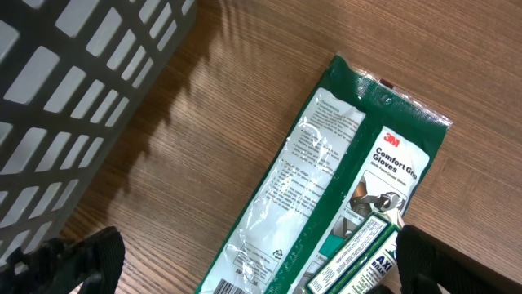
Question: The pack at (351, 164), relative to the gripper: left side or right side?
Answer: Right.

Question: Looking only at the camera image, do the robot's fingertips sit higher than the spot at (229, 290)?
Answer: Yes.

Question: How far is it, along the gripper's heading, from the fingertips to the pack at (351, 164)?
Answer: 0.14 m.

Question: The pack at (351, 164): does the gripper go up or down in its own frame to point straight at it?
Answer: Down.

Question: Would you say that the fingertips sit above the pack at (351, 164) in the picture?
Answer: No.

